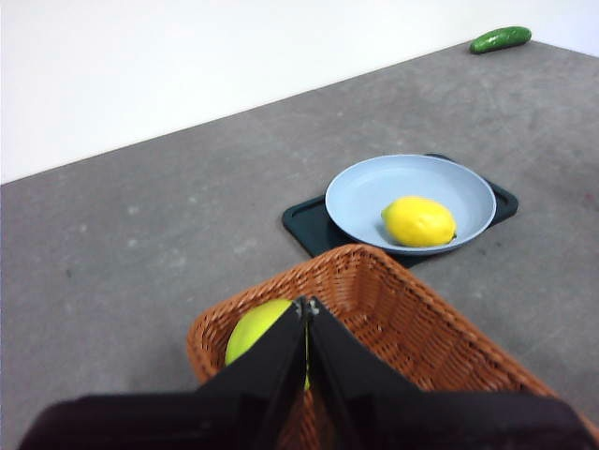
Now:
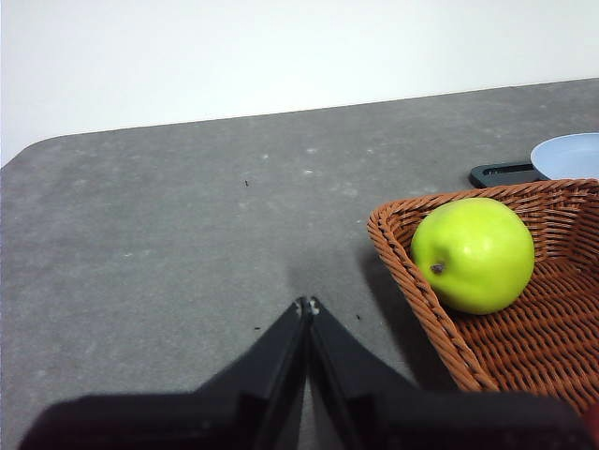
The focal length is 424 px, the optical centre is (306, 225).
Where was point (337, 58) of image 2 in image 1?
[139, 93]
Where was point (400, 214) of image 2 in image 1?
[215, 321]
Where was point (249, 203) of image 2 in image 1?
[76, 302]
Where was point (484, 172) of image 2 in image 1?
[293, 215]
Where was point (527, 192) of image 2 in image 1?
[317, 267]
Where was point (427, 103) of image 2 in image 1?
[241, 122]
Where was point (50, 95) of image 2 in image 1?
out of view
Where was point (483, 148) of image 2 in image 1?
[293, 179]
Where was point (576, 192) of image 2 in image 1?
[352, 257]
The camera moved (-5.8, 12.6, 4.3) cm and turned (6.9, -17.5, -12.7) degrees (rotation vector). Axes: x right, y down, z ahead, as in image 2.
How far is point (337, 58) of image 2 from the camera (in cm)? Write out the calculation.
Same point in image 1: (139, 93)
Lens distortion: small
Without the rotation = (139, 93) rotated by (-6.9, 17.5, 12.7) degrees = (303, 136)
Disparity in y = 136 − 58 = 78 px
Pixels from centre = 136 − 225 = -89 px
Depth = (focal length × move down − pixels from centre × move ahead) / disparity = (424 × 12.6 − (-89) × 4.3) / 78 = (5342.4 − (-382.7)) / 78 = 5725.1 / 78 = 73.4 cm
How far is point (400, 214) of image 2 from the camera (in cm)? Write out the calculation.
Same point in image 1: (215, 321)
Lens distortion: small
Without the rotation = (215, 321) rotated by (-6.9, 17.5, 12.7) degrees = (320, 365)
Disparity in y = 365 − 214 = 151 px
Pixels from centre = 365 − 225 = 140 px
Depth = (focal length × move down − pixels from centre × move ahead) / disparity = (424 × 12.6 − 140 × 4.3) / 151 = (5342.4 − 602) / 151 = 4740.4 / 151 = 31.4 cm
